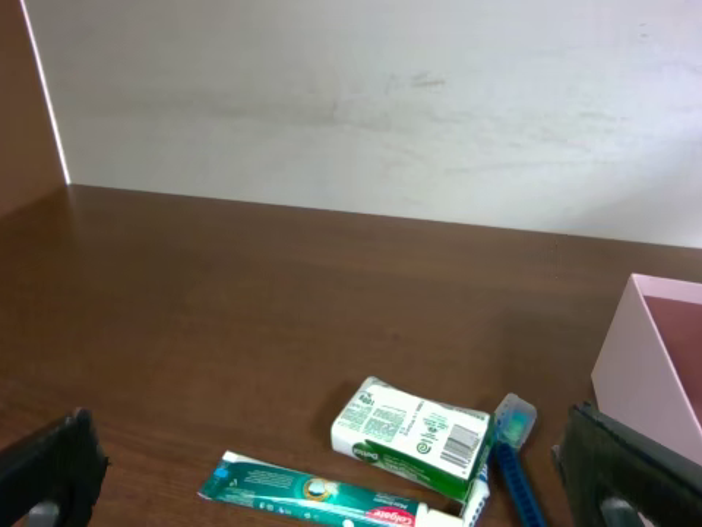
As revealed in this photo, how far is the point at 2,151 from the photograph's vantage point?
0.585 metres

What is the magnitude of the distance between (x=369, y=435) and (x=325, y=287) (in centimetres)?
21.3

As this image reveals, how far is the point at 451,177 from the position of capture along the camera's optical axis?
1.957ft

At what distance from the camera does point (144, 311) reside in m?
0.428

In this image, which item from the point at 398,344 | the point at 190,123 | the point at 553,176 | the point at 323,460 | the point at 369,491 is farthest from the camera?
the point at 190,123

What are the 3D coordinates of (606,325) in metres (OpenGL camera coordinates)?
(0.231, -0.056, -0.435)

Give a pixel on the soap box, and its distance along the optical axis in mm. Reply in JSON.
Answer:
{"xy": [410, 431], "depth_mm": 278}

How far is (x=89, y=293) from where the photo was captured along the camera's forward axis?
44.8cm

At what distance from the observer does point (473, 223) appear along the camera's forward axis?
62.0cm

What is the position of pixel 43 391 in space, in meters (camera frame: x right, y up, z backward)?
(-0.224, -0.093, -0.335)

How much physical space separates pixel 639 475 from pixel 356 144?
557mm

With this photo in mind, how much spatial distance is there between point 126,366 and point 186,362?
4.5 centimetres

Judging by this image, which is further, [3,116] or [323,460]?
[3,116]

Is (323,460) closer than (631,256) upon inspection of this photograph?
Yes

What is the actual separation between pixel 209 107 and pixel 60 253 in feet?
0.838

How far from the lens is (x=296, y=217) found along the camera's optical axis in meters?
0.622

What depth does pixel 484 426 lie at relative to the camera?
0.278 meters

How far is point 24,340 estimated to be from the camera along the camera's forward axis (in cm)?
38.5
